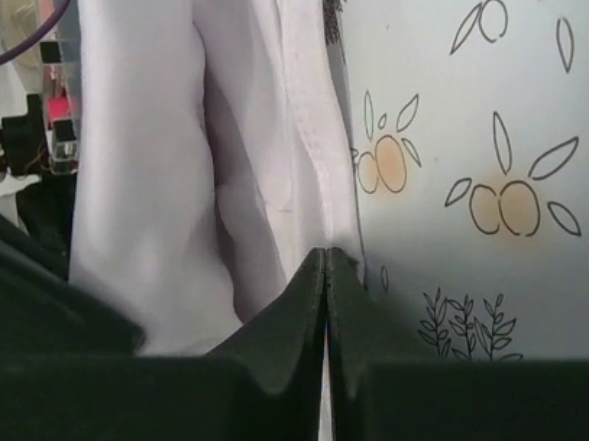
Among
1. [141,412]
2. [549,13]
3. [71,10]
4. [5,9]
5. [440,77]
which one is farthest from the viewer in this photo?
[5,9]

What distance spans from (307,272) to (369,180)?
0.026m

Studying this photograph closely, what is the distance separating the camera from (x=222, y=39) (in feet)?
0.582

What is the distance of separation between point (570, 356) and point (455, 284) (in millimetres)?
27

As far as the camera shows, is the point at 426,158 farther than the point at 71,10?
No

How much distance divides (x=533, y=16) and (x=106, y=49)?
10.3 cm

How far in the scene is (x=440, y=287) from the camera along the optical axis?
0.116 metres

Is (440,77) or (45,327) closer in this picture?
(440,77)

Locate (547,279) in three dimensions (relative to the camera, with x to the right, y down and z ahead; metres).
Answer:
(0.041, 0.010, 0.090)

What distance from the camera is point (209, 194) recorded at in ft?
0.560

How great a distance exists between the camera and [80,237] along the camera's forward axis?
143mm

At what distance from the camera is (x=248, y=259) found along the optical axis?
185mm

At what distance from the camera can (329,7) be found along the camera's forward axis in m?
0.134

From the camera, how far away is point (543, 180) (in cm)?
8.7

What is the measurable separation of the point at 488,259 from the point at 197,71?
0.103m

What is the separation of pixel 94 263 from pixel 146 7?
6.7cm

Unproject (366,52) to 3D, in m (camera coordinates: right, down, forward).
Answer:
(0.016, -0.037, 0.124)

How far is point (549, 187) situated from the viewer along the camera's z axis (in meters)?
0.086

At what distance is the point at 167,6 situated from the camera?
0.503ft

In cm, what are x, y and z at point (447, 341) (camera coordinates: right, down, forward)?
(3.2, 2.5, 11.7)

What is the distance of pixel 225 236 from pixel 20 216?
1013mm

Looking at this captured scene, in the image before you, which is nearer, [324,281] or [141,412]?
[141,412]

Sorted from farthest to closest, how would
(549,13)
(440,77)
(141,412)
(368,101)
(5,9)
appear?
(5,9), (368,101), (440,77), (549,13), (141,412)
